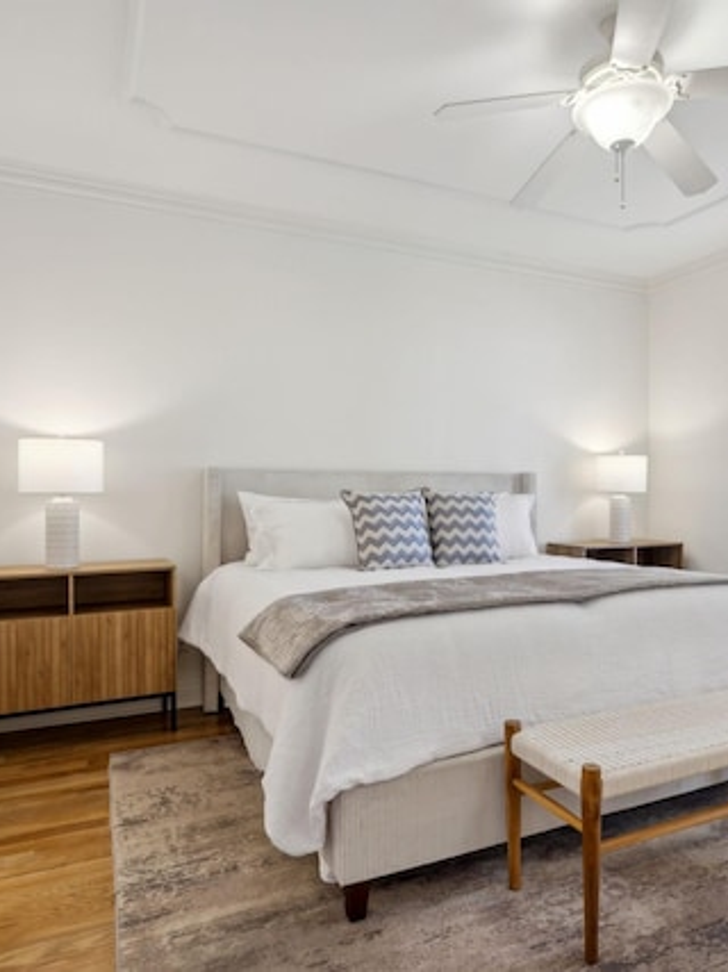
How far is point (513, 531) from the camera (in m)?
3.97
